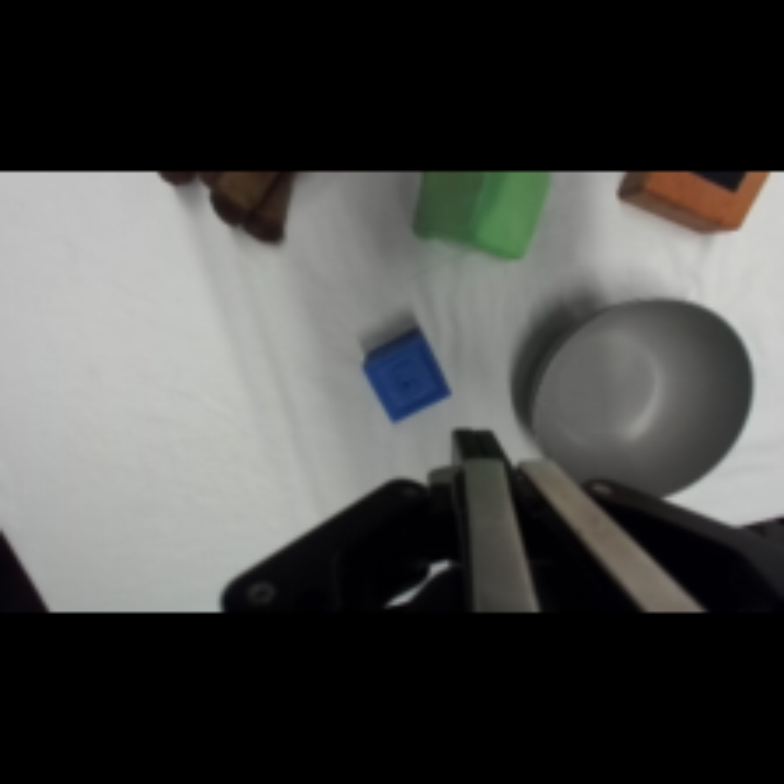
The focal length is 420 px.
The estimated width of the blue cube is 5.5 centimeters.
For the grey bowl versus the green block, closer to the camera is the green block.
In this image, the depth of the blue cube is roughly 34.8 centimeters.
